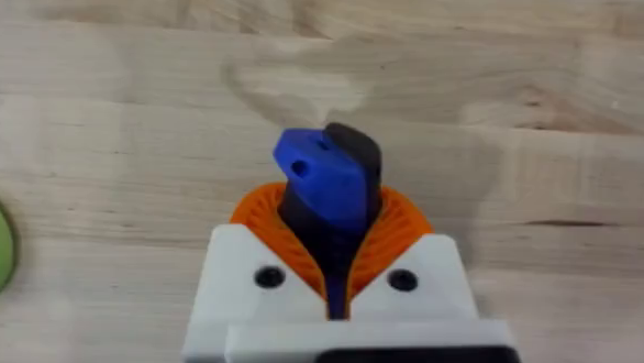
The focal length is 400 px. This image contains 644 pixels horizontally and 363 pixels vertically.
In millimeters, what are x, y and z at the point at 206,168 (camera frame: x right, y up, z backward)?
(-76, 8, -266)

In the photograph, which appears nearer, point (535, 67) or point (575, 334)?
point (535, 67)

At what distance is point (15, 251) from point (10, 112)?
0.305 ft

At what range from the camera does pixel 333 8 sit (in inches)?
9.88

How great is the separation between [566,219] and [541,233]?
0.062 ft

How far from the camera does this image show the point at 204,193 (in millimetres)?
268

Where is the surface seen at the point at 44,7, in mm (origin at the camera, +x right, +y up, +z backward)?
(-174, 109, -250)

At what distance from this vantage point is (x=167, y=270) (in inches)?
10.89

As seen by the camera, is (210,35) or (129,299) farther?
(129,299)

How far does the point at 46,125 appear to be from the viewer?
0.261 m

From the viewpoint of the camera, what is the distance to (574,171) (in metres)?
0.261

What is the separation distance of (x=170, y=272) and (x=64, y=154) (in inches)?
4.10

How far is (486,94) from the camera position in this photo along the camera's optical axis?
0.257m

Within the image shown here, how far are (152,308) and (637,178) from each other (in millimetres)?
337

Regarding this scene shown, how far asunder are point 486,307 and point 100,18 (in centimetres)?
31.9

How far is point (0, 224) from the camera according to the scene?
262mm

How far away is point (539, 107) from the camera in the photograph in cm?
25.7

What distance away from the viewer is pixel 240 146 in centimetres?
26.3

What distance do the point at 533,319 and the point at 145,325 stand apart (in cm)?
27.1

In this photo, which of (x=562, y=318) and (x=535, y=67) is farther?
(x=562, y=318)

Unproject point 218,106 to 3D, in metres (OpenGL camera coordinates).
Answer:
(-0.067, 0.049, -0.260)
